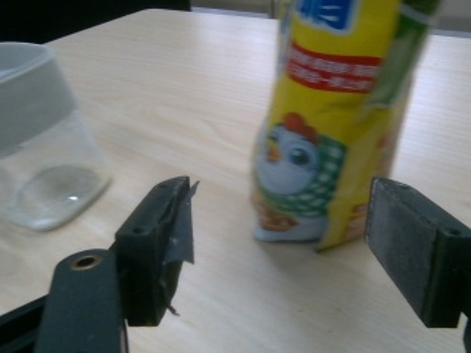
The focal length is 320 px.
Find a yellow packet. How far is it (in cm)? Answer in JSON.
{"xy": [351, 40], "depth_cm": 9.6}
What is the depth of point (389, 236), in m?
0.09
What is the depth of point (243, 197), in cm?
22.9
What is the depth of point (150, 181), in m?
0.25
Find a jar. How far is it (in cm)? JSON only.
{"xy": [16, 141], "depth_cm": 18.1}
